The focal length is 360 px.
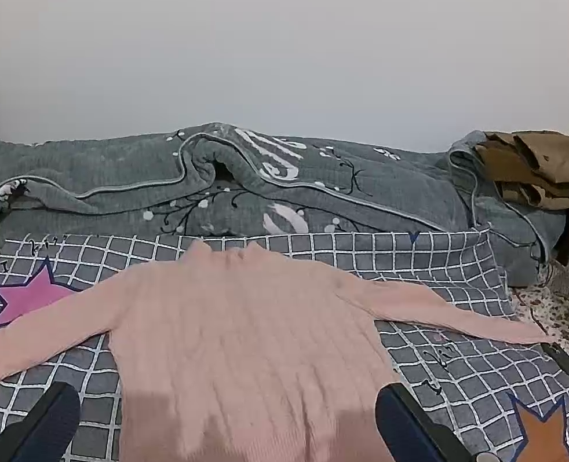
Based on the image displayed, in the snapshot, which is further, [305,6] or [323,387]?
[305,6]

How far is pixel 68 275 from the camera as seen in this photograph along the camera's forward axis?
19.72 inches

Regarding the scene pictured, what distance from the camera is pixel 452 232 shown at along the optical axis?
0.712 meters

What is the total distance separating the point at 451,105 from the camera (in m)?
1.043

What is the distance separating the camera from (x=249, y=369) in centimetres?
38.6

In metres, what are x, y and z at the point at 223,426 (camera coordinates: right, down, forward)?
(-0.055, 0.189, 0.307)

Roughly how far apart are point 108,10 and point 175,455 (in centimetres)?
113.6

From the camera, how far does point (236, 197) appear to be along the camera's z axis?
27.53 inches

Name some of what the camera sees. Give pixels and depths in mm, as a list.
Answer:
- pink ribbed sweater [245,374]: 376 mm
- rumpled grey quilt [176,183]: 681 mm
- grey checked blanket [437,264]: 709 mm

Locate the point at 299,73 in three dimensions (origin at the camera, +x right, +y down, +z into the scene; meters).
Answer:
(0.057, -0.465, 0.982)

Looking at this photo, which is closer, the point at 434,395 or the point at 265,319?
the point at 434,395

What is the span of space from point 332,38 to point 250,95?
30.6 cm

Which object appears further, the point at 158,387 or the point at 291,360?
the point at 291,360

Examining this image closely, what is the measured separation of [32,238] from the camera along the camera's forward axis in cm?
54.6

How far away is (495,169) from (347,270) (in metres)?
0.423

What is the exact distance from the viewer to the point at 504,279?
2.245ft

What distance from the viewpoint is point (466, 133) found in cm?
108.1

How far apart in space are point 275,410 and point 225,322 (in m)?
0.162
